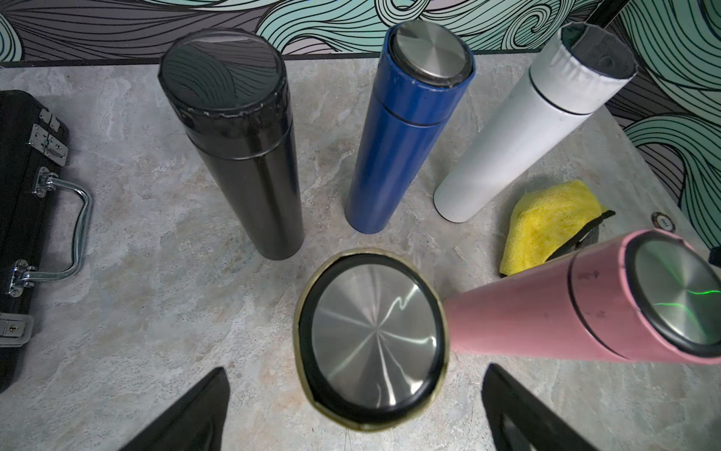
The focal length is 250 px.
Taking depth into account, pixel [543, 274] and the grey marbled table at [163, 282] are 377 mm apart.
The grey marbled table at [163, 282] lies at roughly 296 mm from the camera.
The camera sees pixel [393, 219] at a depth of 368 mm.
Relative to the camera, pixel [543, 274] sits at a depth of 175 mm.
